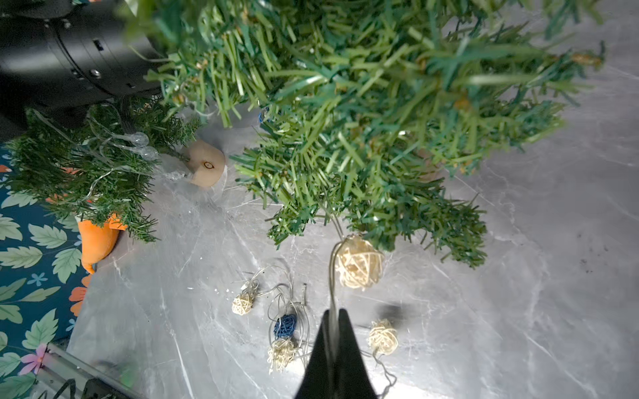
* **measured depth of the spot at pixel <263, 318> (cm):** 34.3
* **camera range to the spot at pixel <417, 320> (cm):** 26.5
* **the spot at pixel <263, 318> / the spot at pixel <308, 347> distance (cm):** 31.5
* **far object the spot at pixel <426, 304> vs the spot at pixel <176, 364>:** spot at pixel <176, 364>
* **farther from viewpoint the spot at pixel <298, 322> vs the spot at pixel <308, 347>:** spot at pixel <298, 322>
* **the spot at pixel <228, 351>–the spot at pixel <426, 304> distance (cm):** 30.7
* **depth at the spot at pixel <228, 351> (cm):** 35.2
